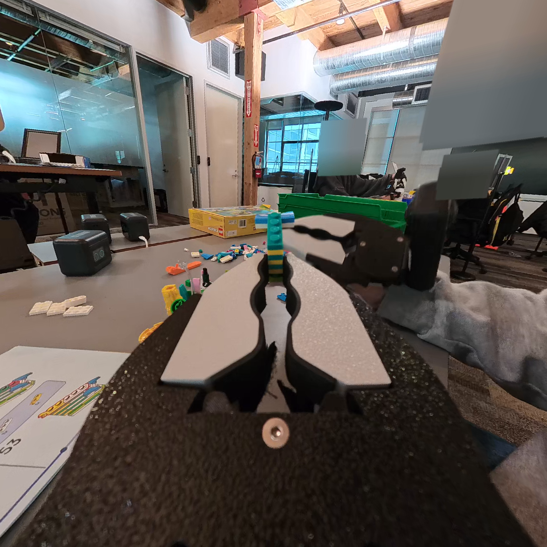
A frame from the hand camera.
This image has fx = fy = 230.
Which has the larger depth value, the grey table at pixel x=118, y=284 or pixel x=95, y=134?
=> That's pixel x=95, y=134.
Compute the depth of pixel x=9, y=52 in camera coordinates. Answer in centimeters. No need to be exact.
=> The depth is 240 cm.
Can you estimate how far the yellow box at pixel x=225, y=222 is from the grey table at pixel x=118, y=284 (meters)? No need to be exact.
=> My estimate is 0.34 m.
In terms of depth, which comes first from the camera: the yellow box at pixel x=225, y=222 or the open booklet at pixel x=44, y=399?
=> the open booklet
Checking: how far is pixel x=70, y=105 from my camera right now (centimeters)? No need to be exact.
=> I'd say 285 cm.
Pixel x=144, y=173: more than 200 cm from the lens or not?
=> Yes.
